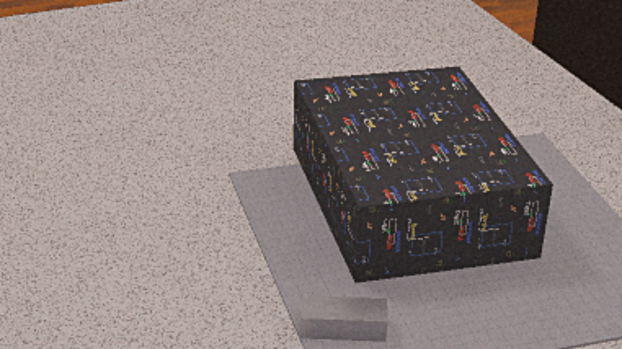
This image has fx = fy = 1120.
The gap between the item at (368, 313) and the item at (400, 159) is 4.3 centimetres.
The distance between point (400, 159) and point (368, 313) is 15.0 centimetres.
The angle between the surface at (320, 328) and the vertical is 0 degrees.
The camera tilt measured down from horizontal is 31 degrees.
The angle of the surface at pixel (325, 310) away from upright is 89 degrees.
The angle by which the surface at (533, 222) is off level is 90 degrees.
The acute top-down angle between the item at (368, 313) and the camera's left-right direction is 3 degrees.
